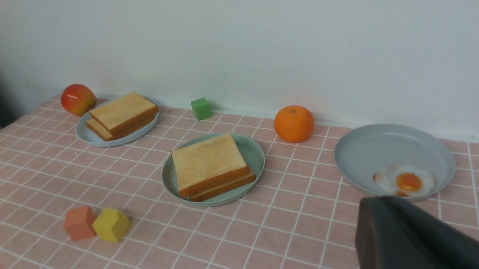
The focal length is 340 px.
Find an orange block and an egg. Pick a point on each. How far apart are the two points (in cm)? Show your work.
Orange block: at (80, 218), depth ≈ 53.0 cm
Egg: at (408, 181), depth ≈ 53.8 cm
Offset across the image ≈ 51.6 cm
Depth offset = 53.8 - 53.0 = 0.8 cm
Total distance = √(offset across the image² + depth offset²) = √(51.6² + 0.8²) = 51.6 cm
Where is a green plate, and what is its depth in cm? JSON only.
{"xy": [250, 148], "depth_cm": 66.1}
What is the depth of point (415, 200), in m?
0.511
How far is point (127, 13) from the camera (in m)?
0.726
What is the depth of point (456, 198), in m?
0.511
